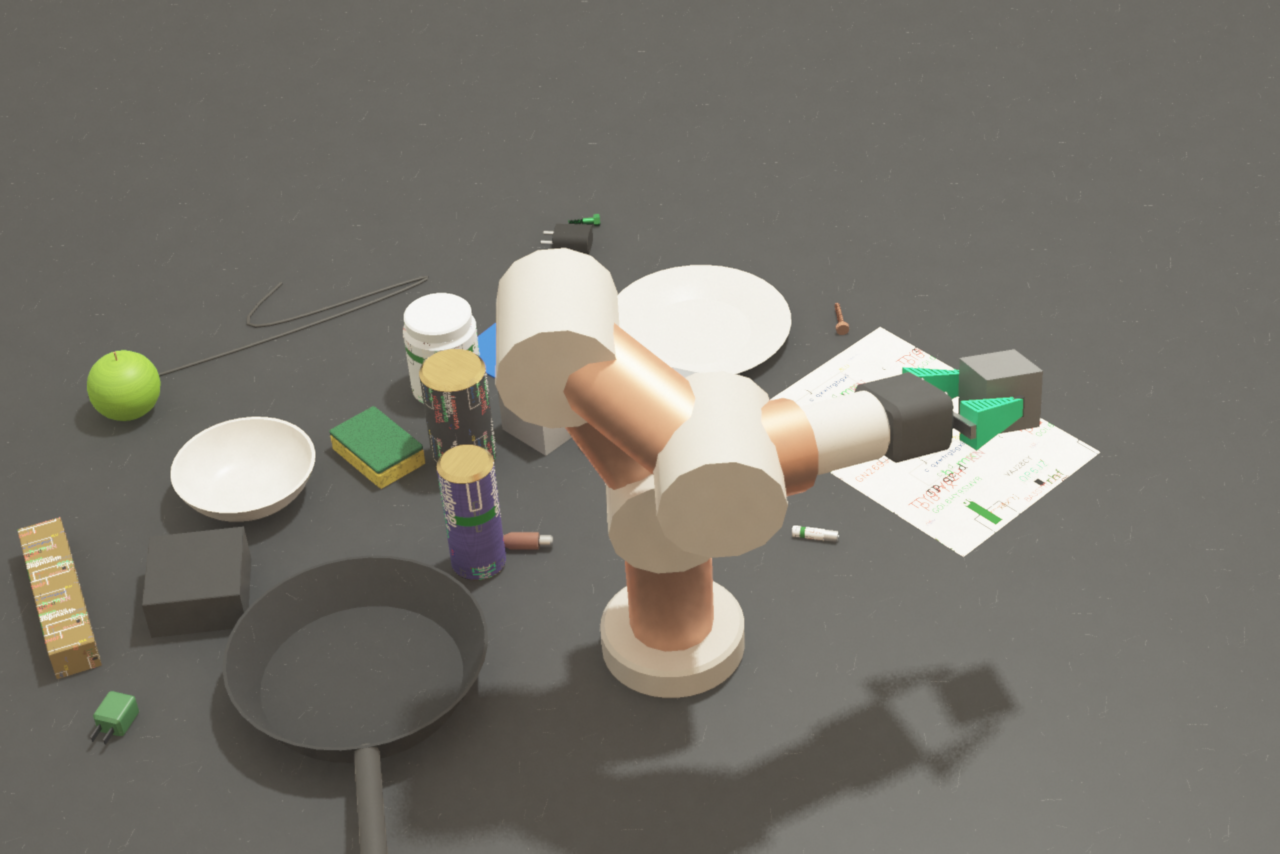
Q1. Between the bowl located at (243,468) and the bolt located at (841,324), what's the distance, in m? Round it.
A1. Straight line: 0.7 m.

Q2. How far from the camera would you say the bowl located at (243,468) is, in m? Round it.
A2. 2.1 m from the camera.

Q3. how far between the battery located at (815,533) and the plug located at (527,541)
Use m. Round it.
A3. 0.3 m or so.

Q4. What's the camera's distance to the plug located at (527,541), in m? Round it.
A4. Estimated at 2.0 m.

